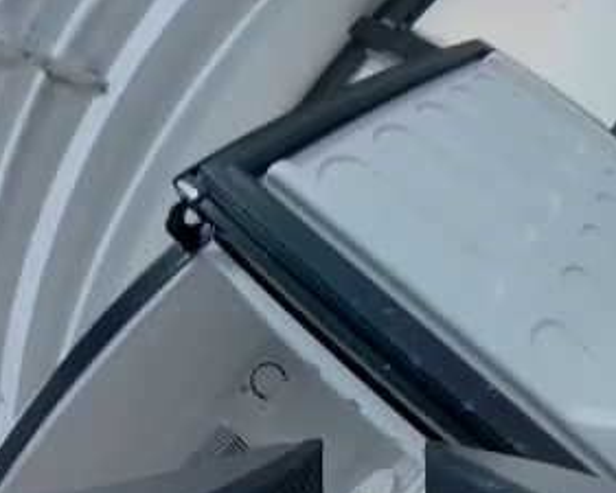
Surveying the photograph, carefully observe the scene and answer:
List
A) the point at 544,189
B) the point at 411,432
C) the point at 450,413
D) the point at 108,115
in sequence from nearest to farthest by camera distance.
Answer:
the point at 450,413 → the point at 411,432 → the point at 544,189 → the point at 108,115

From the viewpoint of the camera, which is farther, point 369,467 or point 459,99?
point 369,467

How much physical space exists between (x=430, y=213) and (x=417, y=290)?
0.069 metres

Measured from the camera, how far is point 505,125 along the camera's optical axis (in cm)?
27.5

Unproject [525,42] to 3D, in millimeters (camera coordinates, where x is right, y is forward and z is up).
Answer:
(642, 823, 664)

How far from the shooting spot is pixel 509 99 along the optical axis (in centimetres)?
29.8

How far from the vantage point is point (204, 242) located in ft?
0.810

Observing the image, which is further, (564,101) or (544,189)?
(564,101)

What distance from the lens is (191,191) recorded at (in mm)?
209

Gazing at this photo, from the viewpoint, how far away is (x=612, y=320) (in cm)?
17.1

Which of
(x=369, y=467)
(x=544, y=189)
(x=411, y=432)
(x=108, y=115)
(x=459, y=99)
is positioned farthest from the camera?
(x=108, y=115)

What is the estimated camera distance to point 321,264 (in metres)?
0.176

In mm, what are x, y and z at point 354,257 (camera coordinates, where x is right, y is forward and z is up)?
(25, 181, -6)

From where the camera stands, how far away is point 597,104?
2.397 feet

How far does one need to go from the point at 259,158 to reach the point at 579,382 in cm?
24.9

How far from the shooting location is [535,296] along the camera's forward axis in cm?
18.2

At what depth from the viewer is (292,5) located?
31.78 inches

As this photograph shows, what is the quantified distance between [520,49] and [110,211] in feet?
4.543

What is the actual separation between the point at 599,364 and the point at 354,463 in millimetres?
297

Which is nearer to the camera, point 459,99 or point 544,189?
point 544,189

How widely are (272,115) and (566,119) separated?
2.955 feet

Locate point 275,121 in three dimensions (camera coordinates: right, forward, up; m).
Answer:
(-0.025, 0.237, 0.090)

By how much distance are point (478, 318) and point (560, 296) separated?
7.8 cm
